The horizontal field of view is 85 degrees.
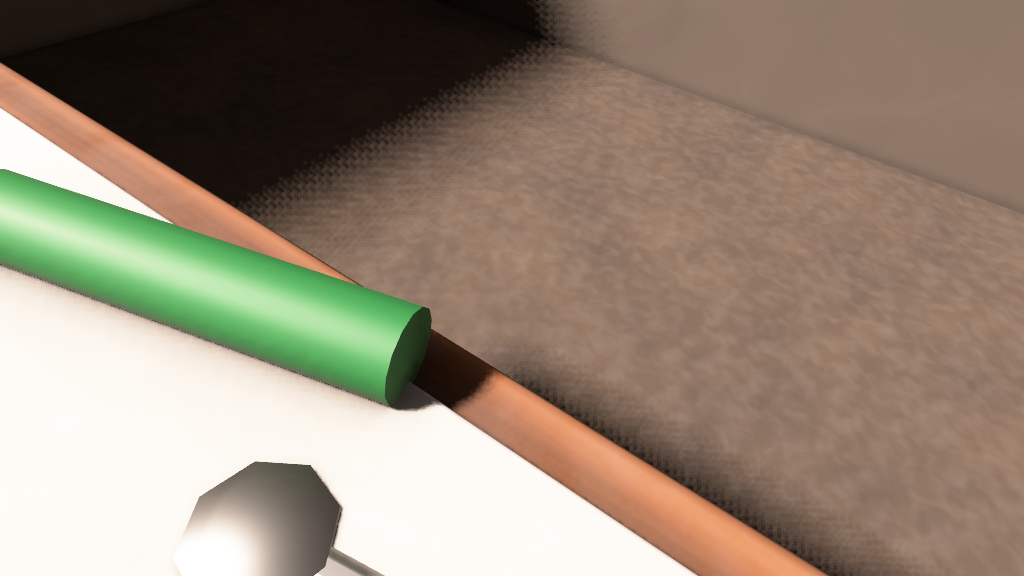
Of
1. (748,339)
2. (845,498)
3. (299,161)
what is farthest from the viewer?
(299,161)

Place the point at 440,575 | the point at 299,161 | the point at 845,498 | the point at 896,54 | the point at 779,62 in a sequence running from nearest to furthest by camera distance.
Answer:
the point at 440,575 → the point at 845,498 → the point at 299,161 → the point at 896,54 → the point at 779,62

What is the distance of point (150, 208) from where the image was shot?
0.250 meters

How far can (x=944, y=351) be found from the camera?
1.346 metres

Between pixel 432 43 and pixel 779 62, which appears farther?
pixel 432 43

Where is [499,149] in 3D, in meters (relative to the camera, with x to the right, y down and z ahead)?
(-0.040, -0.444, 1.783)

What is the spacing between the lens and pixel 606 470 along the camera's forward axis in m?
0.188

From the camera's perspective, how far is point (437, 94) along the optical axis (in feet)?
6.544

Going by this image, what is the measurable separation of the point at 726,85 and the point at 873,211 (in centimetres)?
71.3

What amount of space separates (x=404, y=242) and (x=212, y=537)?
4.310 ft

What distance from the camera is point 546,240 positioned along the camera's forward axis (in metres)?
1.495

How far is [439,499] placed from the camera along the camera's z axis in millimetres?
170

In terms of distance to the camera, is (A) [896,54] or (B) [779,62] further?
(B) [779,62]

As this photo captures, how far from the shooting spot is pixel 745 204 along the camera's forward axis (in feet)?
5.568

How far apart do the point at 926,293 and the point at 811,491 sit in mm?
783

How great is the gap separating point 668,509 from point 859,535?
3.536 ft

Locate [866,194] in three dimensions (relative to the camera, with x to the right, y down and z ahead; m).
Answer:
(1.146, -0.302, 1.799)

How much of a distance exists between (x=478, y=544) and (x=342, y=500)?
0.141 ft

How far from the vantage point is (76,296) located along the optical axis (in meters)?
0.211

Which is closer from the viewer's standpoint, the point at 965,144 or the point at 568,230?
the point at 568,230

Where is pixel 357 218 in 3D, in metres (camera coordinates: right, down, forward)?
(-0.413, -0.186, 1.486)

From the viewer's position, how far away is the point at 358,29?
7.596 ft

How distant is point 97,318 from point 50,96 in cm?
19.7
